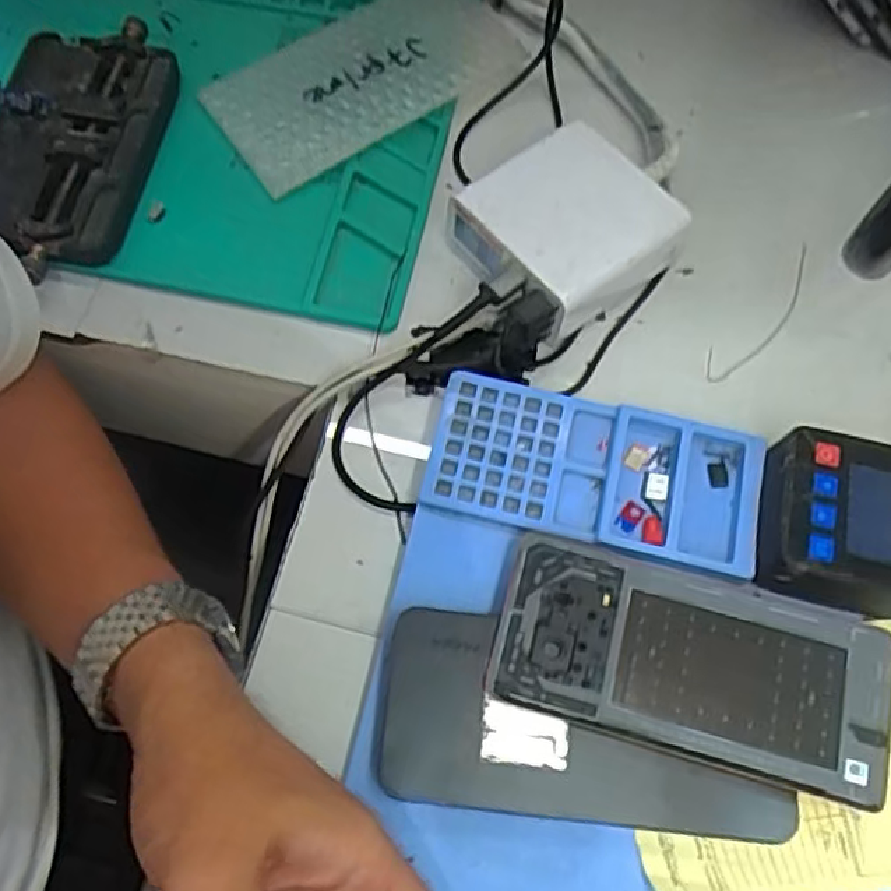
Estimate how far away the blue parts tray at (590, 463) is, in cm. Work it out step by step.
Edges: (434, 434), (757, 509)
Actual size ≈ 15.4 cm
Size in the image = √((757 - 434)² + (509 - 434)²) = 332 px
Focal length ≈ 820 px
Depth = focal length × actual size / size in the image = 820 × 15.4 / 332 = 38.0 cm
